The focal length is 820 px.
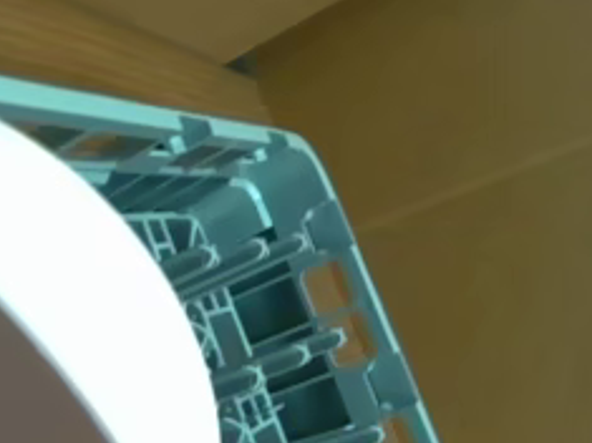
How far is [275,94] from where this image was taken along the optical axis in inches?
28.54

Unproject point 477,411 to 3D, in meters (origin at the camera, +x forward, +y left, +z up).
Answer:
(0.658, -0.140, -0.149)

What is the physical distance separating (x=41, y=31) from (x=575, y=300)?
0.428 metres

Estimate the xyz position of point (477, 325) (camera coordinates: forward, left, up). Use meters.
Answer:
(0.659, -0.140, -0.082)

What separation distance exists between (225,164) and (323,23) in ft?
1.034

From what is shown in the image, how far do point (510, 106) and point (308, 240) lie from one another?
0.259 metres

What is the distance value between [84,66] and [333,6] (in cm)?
27.5

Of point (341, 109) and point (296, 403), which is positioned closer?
point (296, 403)

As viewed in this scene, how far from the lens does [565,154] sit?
0.636 metres

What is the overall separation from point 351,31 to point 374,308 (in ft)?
1.045

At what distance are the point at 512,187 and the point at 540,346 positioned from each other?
12.3 cm

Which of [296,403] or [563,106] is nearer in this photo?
[296,403]

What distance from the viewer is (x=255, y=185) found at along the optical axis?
1.542 ft

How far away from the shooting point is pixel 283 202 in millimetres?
479

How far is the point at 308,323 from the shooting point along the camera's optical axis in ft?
1.535

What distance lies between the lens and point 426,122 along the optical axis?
0.675 metres

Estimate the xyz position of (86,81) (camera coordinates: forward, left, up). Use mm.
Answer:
(494, 129, 86)

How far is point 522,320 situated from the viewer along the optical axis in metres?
0.647

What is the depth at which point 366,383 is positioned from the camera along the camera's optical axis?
45.6 centimetres

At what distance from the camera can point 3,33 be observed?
0.435m
